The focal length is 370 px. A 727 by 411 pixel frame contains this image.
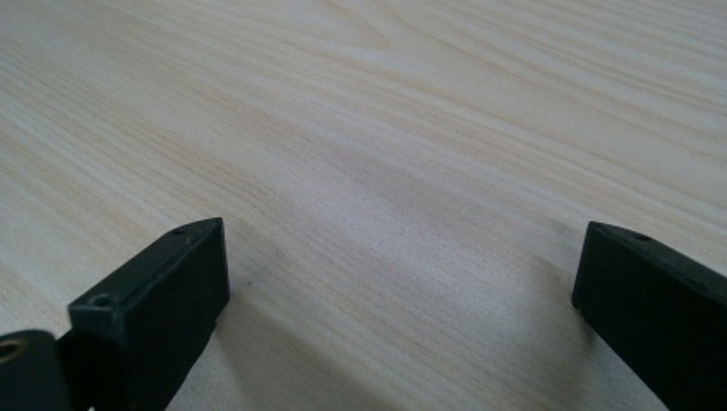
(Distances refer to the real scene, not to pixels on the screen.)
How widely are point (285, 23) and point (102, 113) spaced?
0.076m

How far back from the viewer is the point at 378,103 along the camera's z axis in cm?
13.0

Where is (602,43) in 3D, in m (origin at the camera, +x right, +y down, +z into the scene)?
(0.093, -0.063, 0.144)

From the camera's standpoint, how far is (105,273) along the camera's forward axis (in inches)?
4.05

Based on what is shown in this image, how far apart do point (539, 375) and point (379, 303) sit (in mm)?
43

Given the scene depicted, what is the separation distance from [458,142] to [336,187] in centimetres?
4.3

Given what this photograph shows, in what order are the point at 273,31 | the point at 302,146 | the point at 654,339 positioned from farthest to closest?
1. the point at 273,31
2. the point at 302,146
3. the point at 654,339

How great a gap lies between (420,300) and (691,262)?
5.7 centimetres

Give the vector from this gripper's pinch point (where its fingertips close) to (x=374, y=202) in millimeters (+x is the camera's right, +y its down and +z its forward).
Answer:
(-5, -7, 1)

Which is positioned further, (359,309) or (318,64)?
(318,64)

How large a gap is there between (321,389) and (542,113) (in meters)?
0.112

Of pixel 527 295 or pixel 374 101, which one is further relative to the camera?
pixel 374 101

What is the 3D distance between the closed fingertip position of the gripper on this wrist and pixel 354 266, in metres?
0.017

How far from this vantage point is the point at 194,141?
123mm

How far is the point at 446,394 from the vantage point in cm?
9.0

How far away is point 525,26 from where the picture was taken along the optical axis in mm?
149

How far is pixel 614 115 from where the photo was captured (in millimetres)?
128

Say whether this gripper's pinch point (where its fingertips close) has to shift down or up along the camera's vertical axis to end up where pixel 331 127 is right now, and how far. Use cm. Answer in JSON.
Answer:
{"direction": "up", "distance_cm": 3.3}

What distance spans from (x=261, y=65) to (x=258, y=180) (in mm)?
50

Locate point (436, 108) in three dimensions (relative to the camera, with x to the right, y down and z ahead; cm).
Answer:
(2.6, -3.4, 12.9)

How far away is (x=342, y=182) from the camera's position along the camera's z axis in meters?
0.116

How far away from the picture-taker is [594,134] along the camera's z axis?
124 millimetres

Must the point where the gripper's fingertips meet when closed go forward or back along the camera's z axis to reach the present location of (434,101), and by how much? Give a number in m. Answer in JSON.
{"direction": "forward", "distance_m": 0.018}

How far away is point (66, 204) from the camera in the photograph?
0.370ft

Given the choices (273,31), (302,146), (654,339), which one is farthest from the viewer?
(273,31)

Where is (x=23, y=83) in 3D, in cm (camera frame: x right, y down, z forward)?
(-12.4, -4.5, 13.5)

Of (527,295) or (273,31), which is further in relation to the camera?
(273,31)
